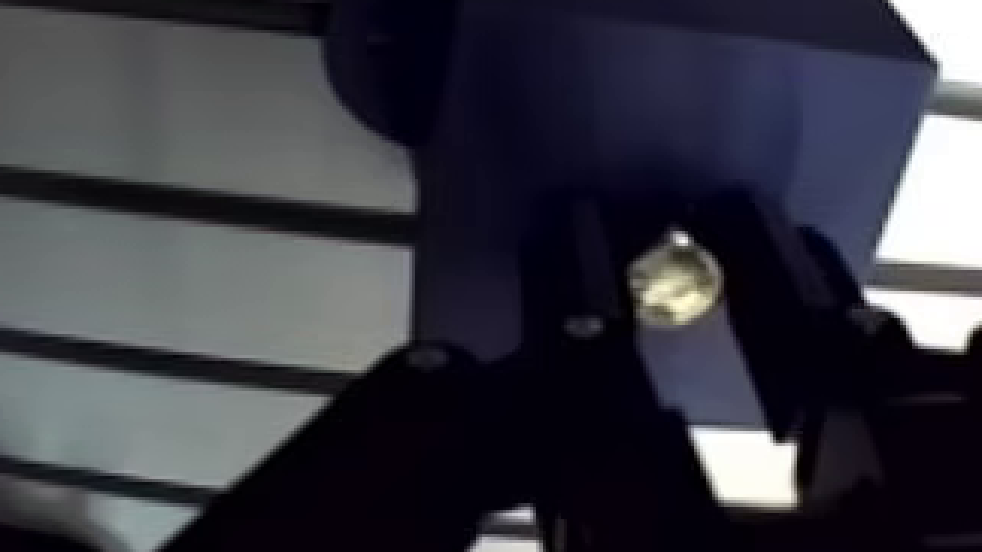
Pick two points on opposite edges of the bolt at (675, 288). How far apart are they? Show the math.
Real size ≈ 1.5 cm
Opposite edges: (675, 232), (675, 326)
Size in pixels = 326 - 232 = 94 px
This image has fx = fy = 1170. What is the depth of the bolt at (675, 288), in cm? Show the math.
Depth = focal length * real size / size in pixels = 1170 * 1.5 / 94 = 18.7 cm
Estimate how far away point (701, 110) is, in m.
0.171
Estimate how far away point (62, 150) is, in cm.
25.4
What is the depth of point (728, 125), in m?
0.172
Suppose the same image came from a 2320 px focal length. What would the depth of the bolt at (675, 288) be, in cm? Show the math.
Depth = focal length * real size / size in pixels = 2320 * 1.5 / 94 = 37.0 cm
